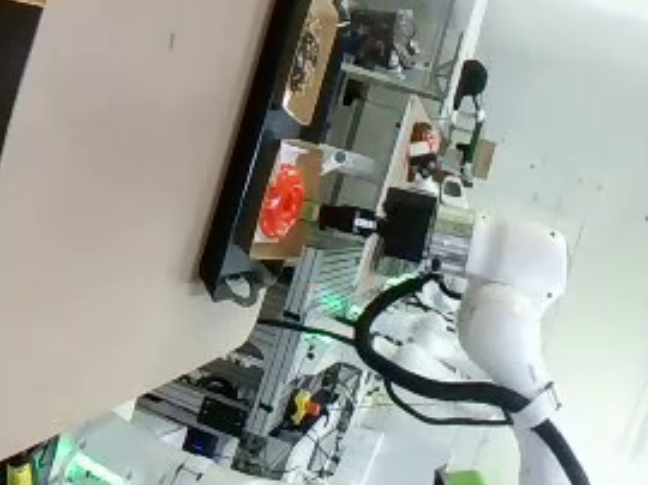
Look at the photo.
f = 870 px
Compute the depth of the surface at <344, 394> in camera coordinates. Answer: roughly 303.3 centimeters
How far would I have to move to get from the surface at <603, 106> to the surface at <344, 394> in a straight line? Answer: roughly 277.1 centimeters
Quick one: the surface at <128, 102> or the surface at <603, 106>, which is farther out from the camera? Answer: the surface at <603, 106>
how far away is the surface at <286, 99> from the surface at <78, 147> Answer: roughly 38.9 centimeters
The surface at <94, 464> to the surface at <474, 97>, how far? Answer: roughly 327.2 centimeters
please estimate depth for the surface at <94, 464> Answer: roughly 112.5 centimeters
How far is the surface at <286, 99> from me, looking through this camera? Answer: roughly 95.2 centimeters
